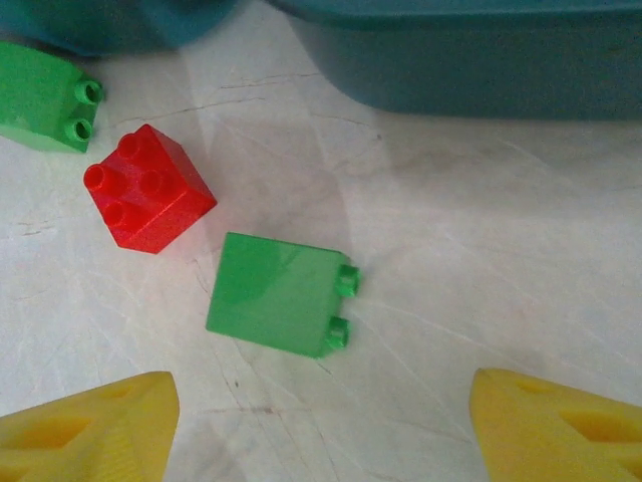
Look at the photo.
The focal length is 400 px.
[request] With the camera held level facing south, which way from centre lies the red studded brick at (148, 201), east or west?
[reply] East.
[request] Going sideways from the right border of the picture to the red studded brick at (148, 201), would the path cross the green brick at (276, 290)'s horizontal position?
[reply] Yes.
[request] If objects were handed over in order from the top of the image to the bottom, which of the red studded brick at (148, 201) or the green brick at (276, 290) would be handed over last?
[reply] The green brick.
